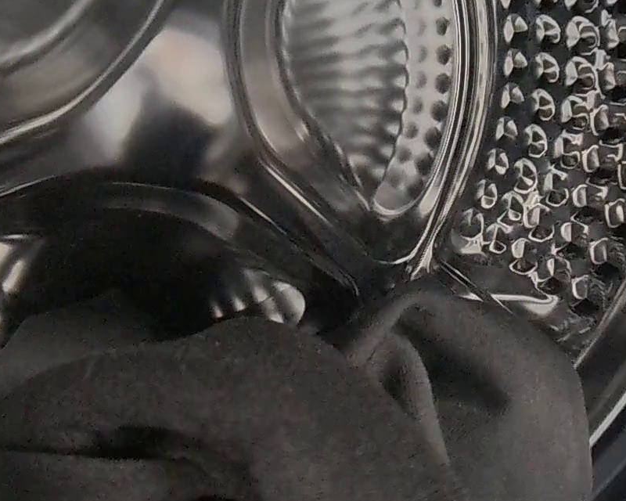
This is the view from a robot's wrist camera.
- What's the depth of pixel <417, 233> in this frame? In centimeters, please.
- Pixel <417, 233> sits about 35.3 cm away.
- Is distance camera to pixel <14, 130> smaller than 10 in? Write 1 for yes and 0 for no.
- 1
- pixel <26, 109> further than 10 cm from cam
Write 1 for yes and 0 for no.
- 1
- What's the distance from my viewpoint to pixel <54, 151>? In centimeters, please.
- Maybe 19.4 cm.
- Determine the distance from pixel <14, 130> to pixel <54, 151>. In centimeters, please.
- Around 2.5 cm.
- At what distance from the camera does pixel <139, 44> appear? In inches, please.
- Maybe 6.8 in.
